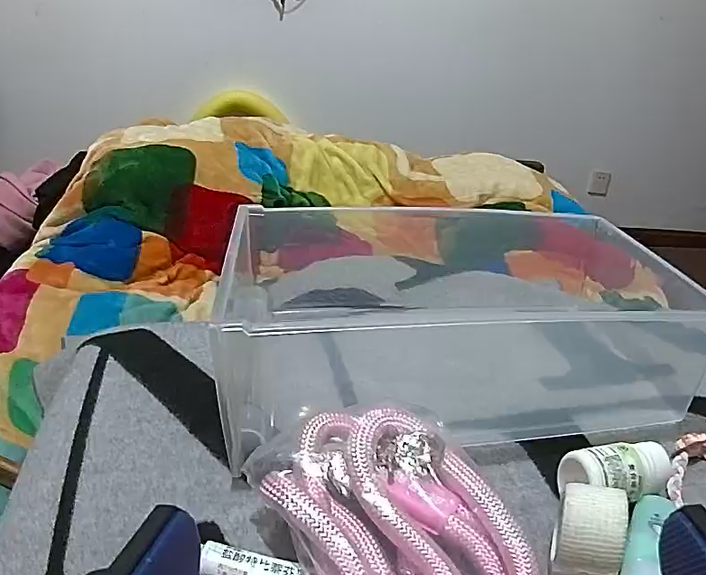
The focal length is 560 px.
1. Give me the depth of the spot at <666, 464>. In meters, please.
0.214 meters
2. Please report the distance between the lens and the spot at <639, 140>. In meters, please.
1.895 meters
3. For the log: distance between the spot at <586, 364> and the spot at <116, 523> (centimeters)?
22.5 centimeters
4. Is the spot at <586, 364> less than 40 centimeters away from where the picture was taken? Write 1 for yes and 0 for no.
1
